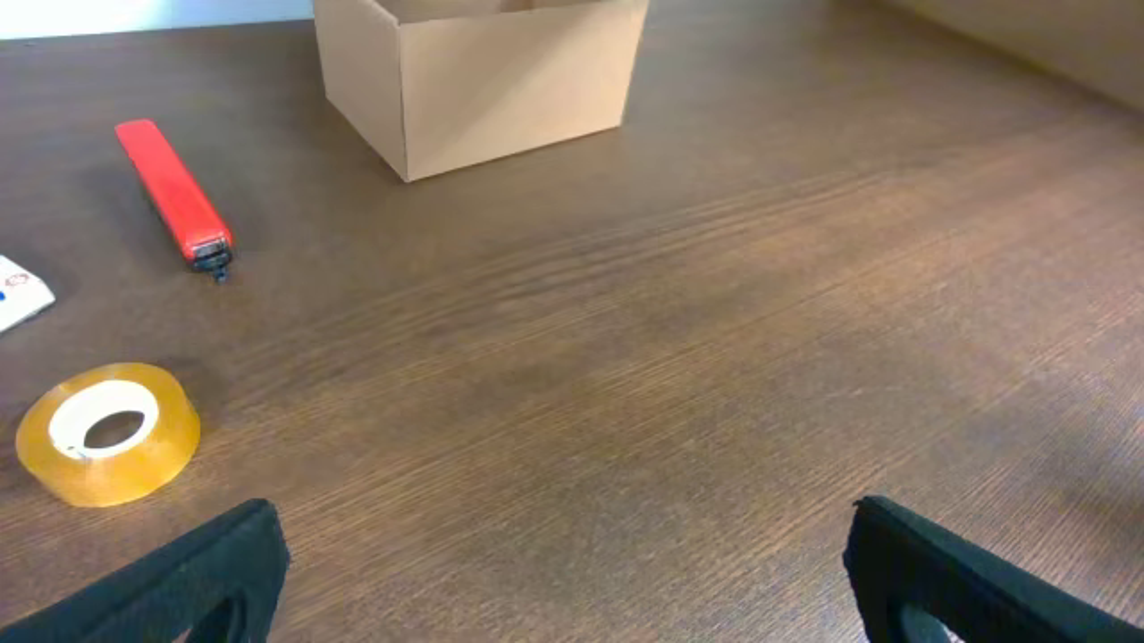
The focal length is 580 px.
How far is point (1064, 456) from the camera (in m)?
0.301
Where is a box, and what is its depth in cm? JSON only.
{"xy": [483, 81], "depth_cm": 36.4}
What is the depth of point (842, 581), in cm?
23.7
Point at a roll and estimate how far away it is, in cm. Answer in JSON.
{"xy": [108, 433], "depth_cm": 23.5}
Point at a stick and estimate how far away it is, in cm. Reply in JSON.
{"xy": [174, 188], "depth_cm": 29.3}
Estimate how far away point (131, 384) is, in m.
0.230
